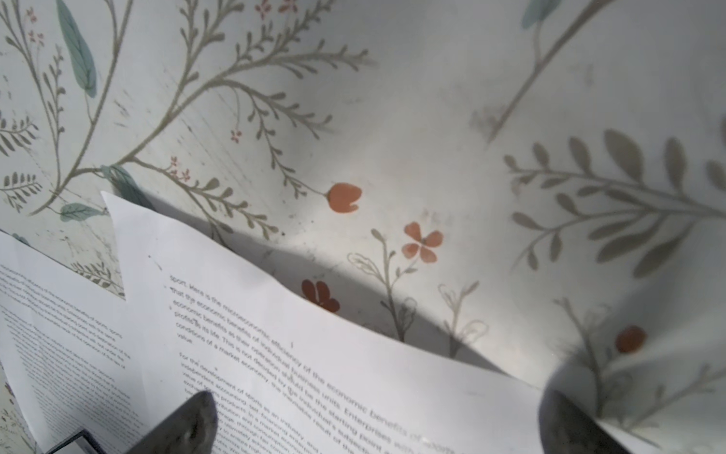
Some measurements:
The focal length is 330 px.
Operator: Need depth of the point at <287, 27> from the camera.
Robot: I'd estimate 88 millimeters.
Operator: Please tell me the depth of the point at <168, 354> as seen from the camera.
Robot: Roughly 176 millimeters.
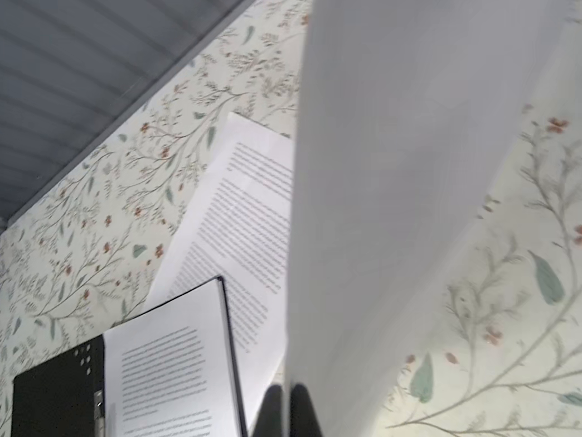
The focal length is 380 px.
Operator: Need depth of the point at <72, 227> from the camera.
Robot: I'd estimate 642 millimeters.
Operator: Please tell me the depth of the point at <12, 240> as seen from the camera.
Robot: Roughly 769 millimeters.
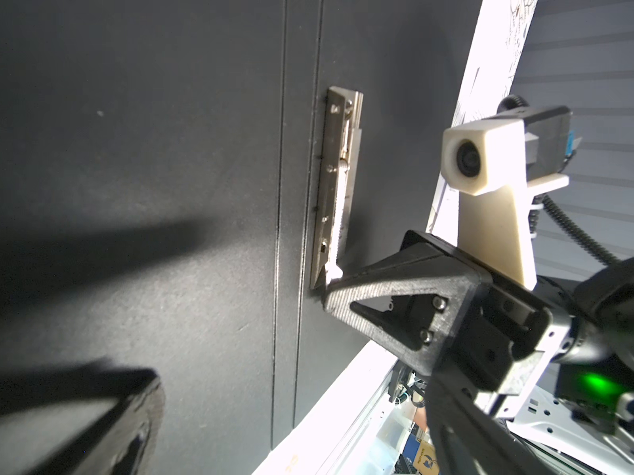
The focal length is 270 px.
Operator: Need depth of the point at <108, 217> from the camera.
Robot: I'd estimate 64 millimeters.
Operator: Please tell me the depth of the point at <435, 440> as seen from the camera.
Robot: Roughly 91 millimeters.
